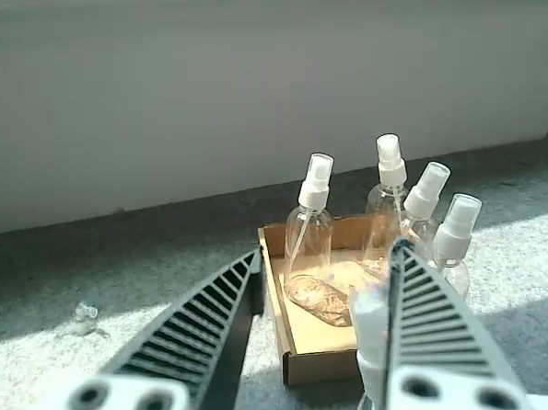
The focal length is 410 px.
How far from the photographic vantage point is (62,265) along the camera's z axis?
44.0 cm

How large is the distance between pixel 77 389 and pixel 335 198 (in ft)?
1.552

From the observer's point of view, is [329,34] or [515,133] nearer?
[329,34]

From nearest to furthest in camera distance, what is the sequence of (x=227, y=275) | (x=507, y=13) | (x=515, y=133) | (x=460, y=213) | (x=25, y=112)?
(x=227, y=275) → (x=460, y=213) → (x=25, y=112) → (x=507, y=13) → (x=515, y=133)

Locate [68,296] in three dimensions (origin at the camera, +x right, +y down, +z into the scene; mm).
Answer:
(-199, 89, 406)

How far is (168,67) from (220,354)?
0.404 meters

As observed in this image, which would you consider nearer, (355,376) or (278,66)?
(355,376)

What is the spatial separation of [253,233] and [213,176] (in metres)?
0.103

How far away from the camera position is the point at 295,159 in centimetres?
55.3

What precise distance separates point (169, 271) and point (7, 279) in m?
0.162

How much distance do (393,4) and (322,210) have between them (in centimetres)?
28.3

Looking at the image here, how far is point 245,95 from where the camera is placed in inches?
19.01

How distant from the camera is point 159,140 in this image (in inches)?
19.00

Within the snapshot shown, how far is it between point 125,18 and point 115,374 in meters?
0.400

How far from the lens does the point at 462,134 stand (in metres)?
0.619

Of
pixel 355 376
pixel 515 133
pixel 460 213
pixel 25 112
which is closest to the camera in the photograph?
pixel 460 213

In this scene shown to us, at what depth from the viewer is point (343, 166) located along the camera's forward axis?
0.584 metres

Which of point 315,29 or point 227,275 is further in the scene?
point 315,29

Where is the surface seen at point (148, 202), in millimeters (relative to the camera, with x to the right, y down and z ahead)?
(-157, -3, 522)

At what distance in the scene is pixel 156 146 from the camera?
486 millimetres

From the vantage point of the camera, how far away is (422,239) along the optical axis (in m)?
0.341

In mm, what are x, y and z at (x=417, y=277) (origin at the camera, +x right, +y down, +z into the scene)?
(38, 19, 111)

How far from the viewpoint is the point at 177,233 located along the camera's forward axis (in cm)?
48.0
